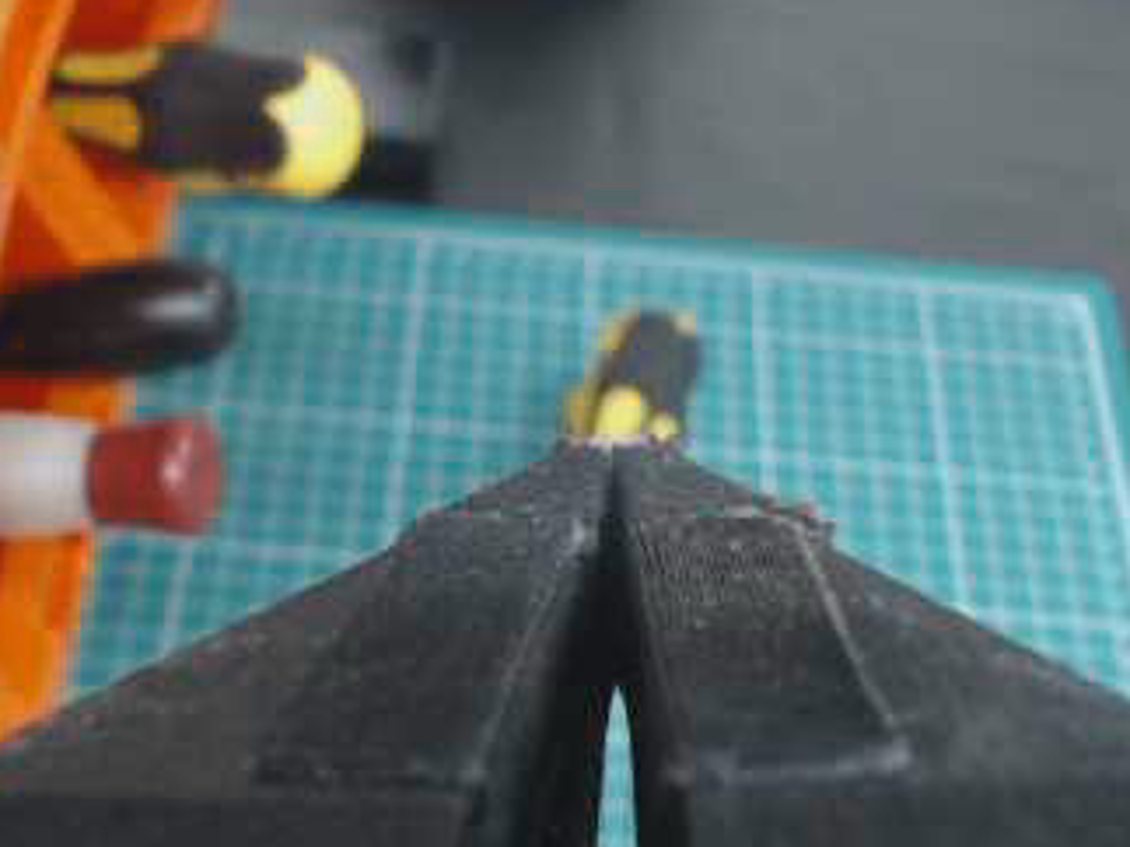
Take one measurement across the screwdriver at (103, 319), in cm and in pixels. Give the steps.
Physical size ≈ 1.7 cm
Endpoints: (103, 267), (103, 372)
Apparent size = 372 − 267 = 105 px
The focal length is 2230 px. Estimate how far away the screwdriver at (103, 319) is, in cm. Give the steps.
Depth = focal length × physical size / apparent size = 2230 × 1.7 / 105 = 36.1 cm
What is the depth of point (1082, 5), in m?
0.787
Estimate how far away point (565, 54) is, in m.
0.719
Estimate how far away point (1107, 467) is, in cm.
61.5
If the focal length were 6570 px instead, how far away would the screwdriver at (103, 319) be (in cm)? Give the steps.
Depth = focal length × physical size / apparent size = 6570 × 1.7 / 105 = 106.4 cm
